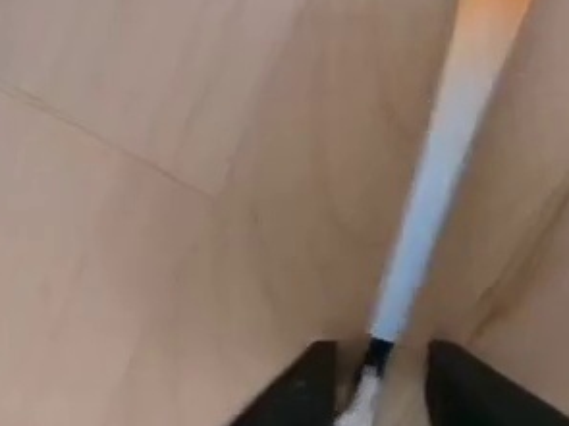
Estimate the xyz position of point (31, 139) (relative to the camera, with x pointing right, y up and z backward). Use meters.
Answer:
(-0.041, 0.012, -0.105)

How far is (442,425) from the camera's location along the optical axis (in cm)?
9.2

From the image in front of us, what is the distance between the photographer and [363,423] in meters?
0.105

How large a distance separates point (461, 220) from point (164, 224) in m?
0.048

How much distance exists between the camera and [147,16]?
9.9 centimetres

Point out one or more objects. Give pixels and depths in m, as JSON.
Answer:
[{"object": "fork", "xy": [423, 234], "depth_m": 0.098}]

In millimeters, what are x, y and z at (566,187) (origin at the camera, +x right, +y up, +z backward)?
(43, 4, -93)

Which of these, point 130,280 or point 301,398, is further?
point 130,280

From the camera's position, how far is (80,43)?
0.331ft

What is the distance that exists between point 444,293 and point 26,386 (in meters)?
0.077

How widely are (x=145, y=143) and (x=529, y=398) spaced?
0.069 metres

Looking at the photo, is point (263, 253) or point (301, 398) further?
point (263, 253)

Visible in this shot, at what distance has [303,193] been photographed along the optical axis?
0.327 ft

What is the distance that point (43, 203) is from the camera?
107 millimetres

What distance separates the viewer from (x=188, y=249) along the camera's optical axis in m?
0.105

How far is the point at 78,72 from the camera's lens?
0.334 feet
